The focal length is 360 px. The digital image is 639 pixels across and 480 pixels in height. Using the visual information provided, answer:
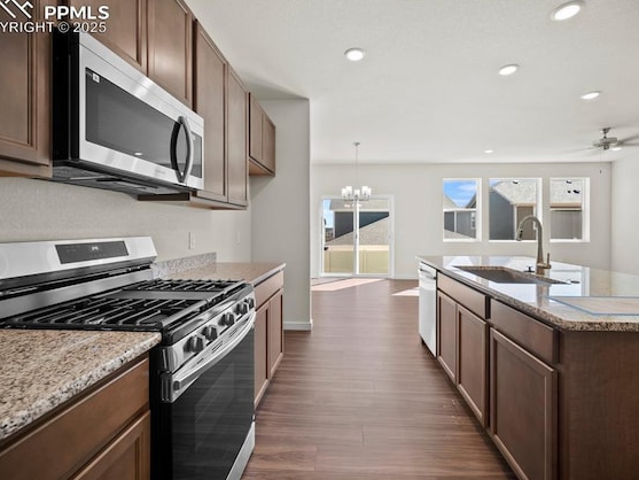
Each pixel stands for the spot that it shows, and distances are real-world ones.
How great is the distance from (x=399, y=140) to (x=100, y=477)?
6147 millimetres

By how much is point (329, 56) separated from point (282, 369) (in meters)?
2.69

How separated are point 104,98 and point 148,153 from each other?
11.1 inches

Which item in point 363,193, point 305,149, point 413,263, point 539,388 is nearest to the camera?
point 539,388

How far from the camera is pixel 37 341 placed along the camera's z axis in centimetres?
96

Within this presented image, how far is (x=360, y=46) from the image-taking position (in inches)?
113

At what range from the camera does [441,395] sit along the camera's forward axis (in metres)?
2.54

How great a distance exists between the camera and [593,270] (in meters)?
2.40

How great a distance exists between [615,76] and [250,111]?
3.54 meters

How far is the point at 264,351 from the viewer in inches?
94.2

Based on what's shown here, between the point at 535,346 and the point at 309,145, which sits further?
the point at 309,145

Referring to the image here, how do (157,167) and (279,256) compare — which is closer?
(157,167)

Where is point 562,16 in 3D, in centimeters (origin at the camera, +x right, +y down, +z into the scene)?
(166, -152, 237)

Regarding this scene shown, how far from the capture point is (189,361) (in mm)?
1130

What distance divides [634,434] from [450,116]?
4.39 meters

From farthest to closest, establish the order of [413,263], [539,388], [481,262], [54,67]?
1. [413,263]
2. [481,262]
3. [539,388]
4. [54,67]

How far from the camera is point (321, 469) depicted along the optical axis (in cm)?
180

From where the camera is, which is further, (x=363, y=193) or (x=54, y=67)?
(x=363, y=193)

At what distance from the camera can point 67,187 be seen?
159cm

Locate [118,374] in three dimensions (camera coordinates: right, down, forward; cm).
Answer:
(-49, 33, 90)

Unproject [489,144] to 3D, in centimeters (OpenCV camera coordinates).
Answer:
(310, -174, 639)

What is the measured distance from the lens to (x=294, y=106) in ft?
13.7

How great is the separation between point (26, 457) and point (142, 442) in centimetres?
40
